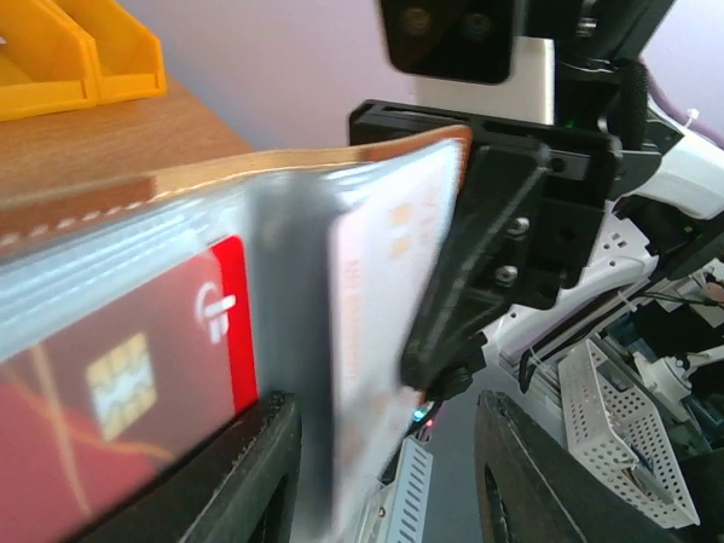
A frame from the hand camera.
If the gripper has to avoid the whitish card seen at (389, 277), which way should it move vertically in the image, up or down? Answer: down
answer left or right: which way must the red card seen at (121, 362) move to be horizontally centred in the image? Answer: right
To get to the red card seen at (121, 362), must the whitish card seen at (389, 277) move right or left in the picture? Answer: left
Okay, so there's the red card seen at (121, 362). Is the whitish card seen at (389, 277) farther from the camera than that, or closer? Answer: farther
